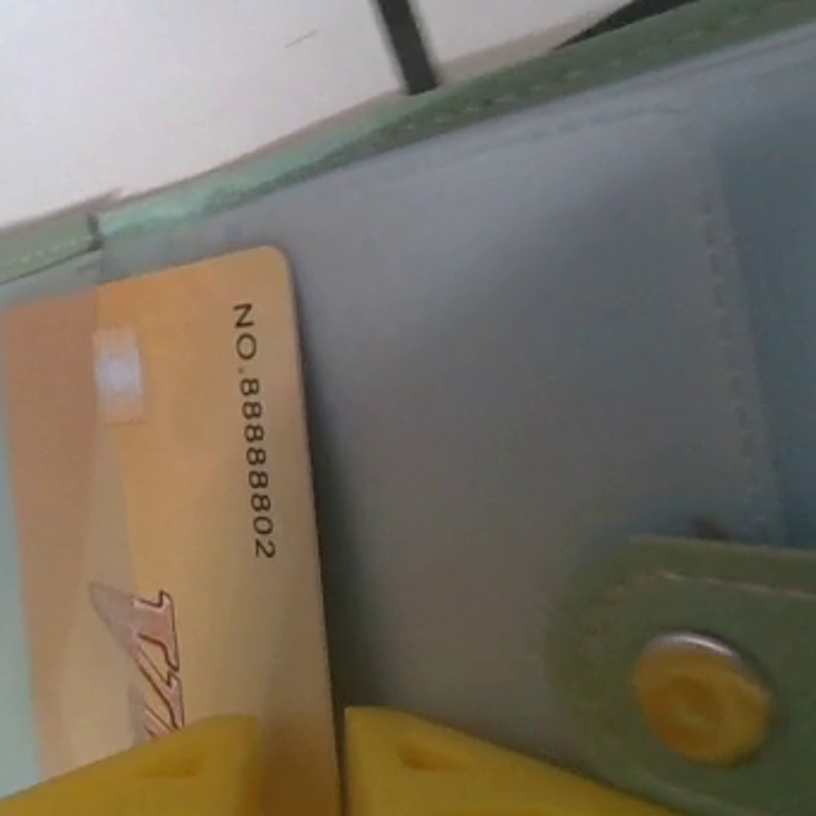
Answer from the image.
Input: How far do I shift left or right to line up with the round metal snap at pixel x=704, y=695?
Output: right 1 inch
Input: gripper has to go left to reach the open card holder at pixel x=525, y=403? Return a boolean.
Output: false
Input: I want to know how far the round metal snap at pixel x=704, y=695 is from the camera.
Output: 3 inches
